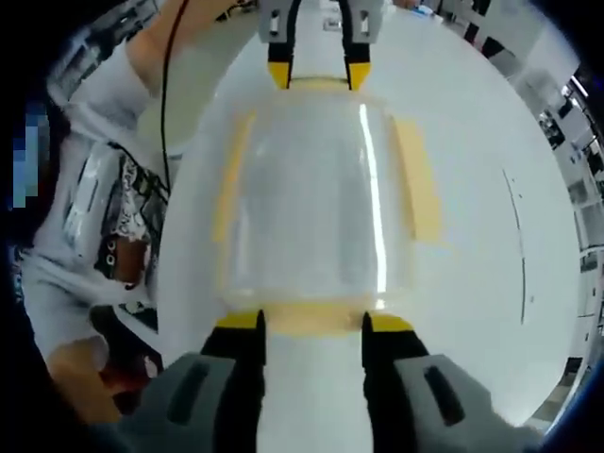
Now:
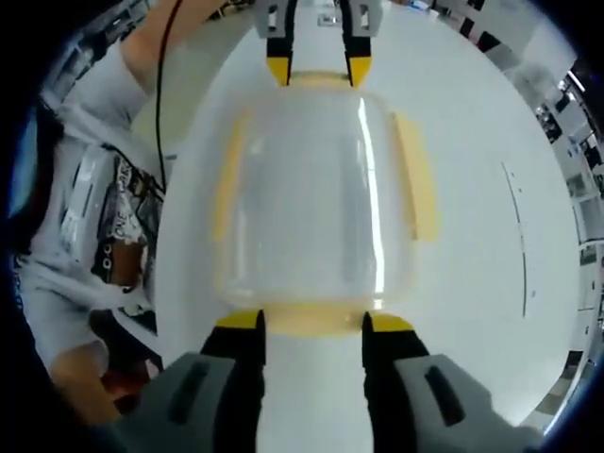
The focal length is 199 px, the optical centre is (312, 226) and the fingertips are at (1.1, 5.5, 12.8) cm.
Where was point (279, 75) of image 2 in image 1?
[280, 79]
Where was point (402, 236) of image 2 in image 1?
[401, 238]
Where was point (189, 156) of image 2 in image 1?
[193, 157]
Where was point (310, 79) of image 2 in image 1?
[311, 83]
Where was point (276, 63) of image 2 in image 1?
[276, 68]
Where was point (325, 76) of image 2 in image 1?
[326, 80]
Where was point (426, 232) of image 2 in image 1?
[425, 234]
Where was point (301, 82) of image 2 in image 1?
[302, 85]
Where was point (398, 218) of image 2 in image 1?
[398, 220]
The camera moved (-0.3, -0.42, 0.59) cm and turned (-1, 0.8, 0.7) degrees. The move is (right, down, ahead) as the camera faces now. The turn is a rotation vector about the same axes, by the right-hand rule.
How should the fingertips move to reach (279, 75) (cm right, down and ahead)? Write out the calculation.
Match in image 1: (280, 79)
Lens distortion: too large to triangulate
Depth ~ 15.1 cm
Right of the camera ~ -3.2 cm
Down from the camera ~ -14.8 cm
Offset = (right, down, depth) - fingertips = (-3.2, -14.8, 15.1) - (1.1, 5.5, 12.8) = (-4.3, -20.3, 2.3) cm
Between the fingers? no
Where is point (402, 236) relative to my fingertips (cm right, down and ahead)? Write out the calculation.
Match in image 1: (401, 238)
Lens distortion: small
Corrected for the turn = (401, 238) rotated by (1, -0.8, -0.7) degrees = (398, 233)
Disparity in x = 398 - 402 = -4 px, too small to triangulate
Depth ~ 18.9 cm
Right of the camera ~ 9.2 cm
Down from the camera ~ 1.0 cm
Offset = (right, down, depth) - fingertips = (9.2, 1.0, 18.9) - (1.1, 5.5, 12.8) = (8.1, -4.5, 6.1) cm
Between the fingers? no
